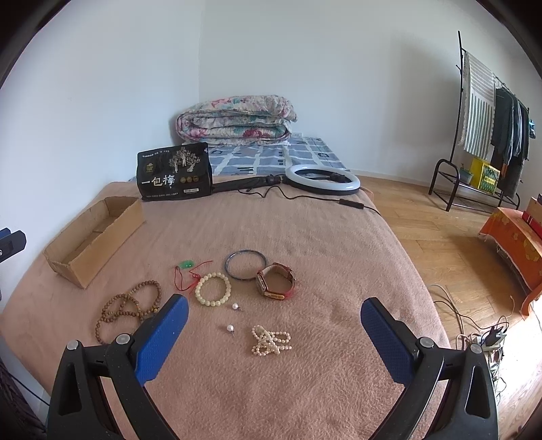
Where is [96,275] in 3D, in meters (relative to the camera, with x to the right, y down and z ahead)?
(-0.351, 0.080, 0.299)

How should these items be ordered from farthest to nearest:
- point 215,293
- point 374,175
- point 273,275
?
point 374,175 > point 273,275 > point 215,293

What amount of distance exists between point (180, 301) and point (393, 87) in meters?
2.04

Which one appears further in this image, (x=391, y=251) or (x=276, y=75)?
(x=276, y=75)

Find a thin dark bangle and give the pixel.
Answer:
[246, 269]

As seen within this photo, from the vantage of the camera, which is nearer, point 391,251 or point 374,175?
point 391,251

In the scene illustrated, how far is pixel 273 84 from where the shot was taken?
1.34m

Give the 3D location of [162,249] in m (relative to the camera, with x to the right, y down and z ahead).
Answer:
(-0.217, 0.029, 0.372)

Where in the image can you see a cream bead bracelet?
(212, 289)

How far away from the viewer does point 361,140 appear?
1.55 meters

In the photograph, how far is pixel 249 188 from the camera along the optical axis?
1.994 feet

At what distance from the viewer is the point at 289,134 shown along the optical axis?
45.94 inches

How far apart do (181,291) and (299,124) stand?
5.330ft

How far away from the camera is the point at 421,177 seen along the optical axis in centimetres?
165.8

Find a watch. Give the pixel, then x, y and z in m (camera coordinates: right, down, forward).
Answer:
[275,282], at (0.005, 0.073, 0.317)

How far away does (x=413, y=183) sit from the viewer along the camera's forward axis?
170.9 cm

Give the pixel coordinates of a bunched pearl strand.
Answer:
(270, 340)

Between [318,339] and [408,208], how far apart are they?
1418 mm

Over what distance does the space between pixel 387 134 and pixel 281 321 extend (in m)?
1.88

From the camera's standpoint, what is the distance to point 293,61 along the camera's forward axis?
121.1 cm

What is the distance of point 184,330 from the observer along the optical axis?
239mm
